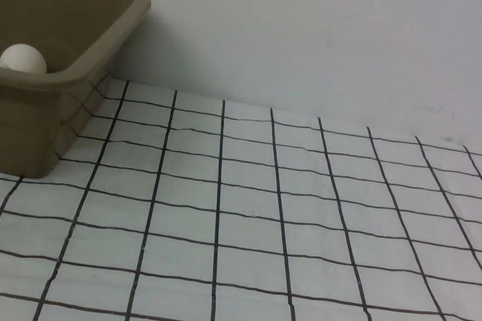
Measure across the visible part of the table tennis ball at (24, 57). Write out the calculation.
Actual size ~ 3.6 cm
Endpoints: (2, 54), (45, 61)
Size in the image = sqrt((45 - 2)**2 + (61 - 54)**2) = 44 px
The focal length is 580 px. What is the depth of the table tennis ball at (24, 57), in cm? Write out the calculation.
Depth = focal length * actual size / size in the image = 580 * 3.6 / 44 = 47.5 cm
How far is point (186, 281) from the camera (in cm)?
35.6
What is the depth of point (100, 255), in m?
0.36
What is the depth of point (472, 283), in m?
0.40
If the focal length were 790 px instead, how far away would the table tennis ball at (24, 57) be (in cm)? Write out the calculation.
Depth = focal length * actual size / size in the image = 790 * 3.6 / 44 = 64.6 cm
